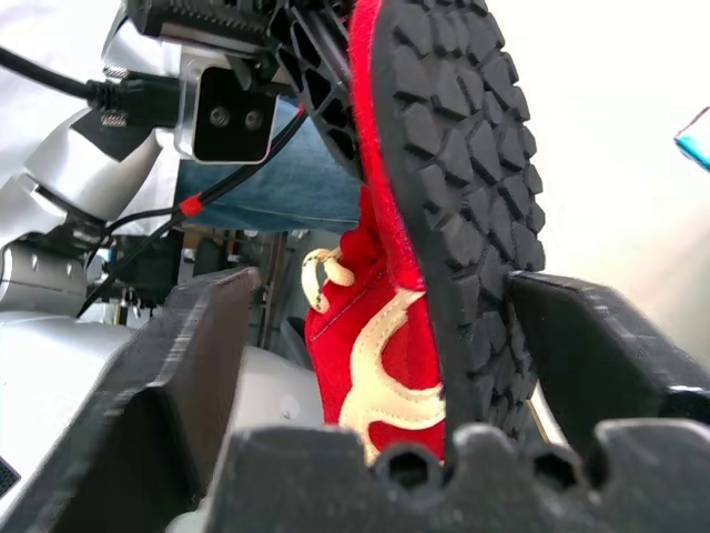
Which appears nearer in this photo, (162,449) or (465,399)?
(162,449)

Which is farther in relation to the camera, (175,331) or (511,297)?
(511,297)

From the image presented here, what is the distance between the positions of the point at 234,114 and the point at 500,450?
0.578 feet

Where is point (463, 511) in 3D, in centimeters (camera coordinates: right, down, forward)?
(1.2, 2.6, 4.5)

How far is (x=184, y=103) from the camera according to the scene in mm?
185

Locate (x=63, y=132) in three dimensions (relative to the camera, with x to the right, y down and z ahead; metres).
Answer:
(-0.180, -0.084, 0.274)

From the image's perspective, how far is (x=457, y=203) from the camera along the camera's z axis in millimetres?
95

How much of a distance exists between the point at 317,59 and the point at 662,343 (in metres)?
0.100

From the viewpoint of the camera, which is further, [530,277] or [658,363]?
[530,277]

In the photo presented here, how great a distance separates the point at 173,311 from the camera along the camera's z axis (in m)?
0.073

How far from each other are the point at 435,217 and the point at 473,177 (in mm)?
16

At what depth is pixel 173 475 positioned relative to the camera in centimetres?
6.6

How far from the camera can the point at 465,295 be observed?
9.1cm

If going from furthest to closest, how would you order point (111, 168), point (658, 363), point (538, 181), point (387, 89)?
point (111, 168) > point (538, 181) > point (387, 89) > point (658, 363)

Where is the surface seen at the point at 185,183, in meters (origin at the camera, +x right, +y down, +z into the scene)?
(-0.167, -0.084, 0.446)

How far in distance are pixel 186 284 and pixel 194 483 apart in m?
0.034

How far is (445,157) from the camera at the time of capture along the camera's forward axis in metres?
0.093

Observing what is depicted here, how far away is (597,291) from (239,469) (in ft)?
0.211

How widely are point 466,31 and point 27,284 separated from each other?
0.293 m

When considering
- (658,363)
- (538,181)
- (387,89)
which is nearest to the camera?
(658,363)

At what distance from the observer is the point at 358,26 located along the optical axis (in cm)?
9.4

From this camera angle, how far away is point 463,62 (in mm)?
108

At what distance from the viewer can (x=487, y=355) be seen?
3.79 inches
